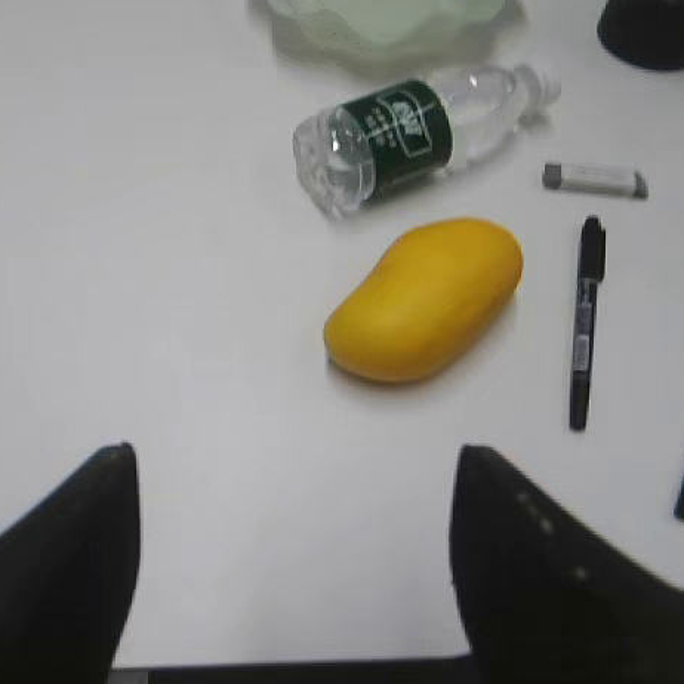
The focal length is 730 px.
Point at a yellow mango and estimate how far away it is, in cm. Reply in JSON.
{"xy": [446, 277], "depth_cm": 35.9}
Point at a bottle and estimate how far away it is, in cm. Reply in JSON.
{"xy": [410, 129], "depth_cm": 41.5}
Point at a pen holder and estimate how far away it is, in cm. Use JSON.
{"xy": [659, 24], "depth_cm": 49.3}
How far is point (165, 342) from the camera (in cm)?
39.6
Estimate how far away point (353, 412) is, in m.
0.37
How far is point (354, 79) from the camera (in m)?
0.51
